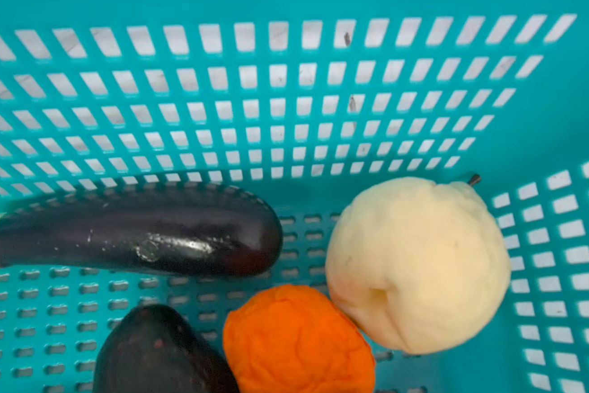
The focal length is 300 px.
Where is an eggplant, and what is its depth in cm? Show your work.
Location: (165, 228)
Endpoints: (115, 269), (117, 191)
Apparent span = √((117 - 115)² + (269 - 191)²) = 78 px
Actual span ≈ 3.3 cm
Distance = focal length · actual span / apparent span = 300 · 3.3 / 78 = 12.7 cm
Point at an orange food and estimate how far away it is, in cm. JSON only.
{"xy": [300, 357], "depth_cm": 10.4}
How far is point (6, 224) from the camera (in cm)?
13.5
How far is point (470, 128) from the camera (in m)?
0.143
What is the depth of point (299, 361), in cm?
10.3
